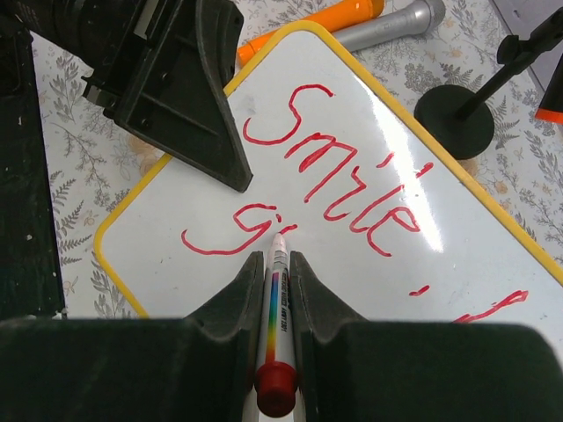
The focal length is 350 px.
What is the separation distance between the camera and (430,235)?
0.186 metres

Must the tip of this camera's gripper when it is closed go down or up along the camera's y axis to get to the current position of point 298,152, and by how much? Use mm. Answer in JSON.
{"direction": "up", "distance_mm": 55}

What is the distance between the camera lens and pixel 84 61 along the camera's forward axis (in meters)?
0.225

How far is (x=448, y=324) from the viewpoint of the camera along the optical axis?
35 millimetres

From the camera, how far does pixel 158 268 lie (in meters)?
0.222

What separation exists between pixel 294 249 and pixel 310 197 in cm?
3.2

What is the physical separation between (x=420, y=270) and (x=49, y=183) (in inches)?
16.10

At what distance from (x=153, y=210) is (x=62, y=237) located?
22.8 cm

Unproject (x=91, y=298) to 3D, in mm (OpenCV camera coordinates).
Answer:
(-205, 90, 369)

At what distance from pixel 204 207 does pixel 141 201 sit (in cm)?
4.5

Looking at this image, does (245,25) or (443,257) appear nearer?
(443,257)

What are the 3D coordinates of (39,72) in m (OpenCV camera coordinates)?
(-0.310, -0.182, 0.436)

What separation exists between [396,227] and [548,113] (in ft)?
0.785

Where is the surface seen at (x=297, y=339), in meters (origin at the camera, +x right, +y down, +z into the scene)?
(0.004, 0.029, 0.079)

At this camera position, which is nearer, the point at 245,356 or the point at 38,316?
the point at 245,356

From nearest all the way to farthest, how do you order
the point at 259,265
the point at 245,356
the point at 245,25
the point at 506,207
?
the point at 245,356
the point at 259,265
the point at 506,207
the point at 245,25

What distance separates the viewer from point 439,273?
0.606 feet

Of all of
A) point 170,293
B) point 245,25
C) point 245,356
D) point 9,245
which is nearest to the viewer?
point 245,356

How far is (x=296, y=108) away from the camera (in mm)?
199

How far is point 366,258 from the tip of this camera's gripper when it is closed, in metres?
0.066

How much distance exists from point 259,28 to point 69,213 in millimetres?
357

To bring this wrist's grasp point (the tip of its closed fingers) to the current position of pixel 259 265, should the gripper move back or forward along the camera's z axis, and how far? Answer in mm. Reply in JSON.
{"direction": "back", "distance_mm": 26}

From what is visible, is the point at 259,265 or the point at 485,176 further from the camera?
the point at 485,176

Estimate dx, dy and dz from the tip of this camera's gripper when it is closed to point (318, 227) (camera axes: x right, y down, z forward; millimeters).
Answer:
(23, -12, 50)

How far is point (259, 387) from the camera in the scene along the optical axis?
0.248ft

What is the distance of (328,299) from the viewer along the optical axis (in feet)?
0.304

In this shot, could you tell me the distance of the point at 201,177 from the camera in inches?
8.48
